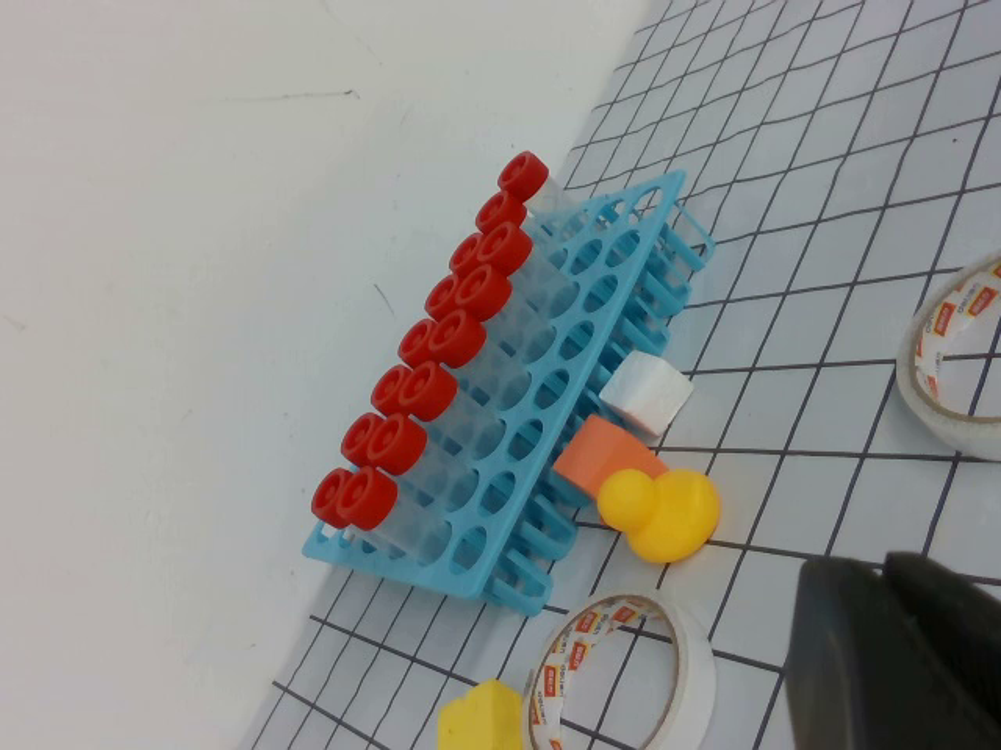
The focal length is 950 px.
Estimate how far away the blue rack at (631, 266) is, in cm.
56.2
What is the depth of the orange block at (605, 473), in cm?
44.9
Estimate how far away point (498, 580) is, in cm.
46.2
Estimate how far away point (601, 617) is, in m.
0.43
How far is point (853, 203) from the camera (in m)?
0.49
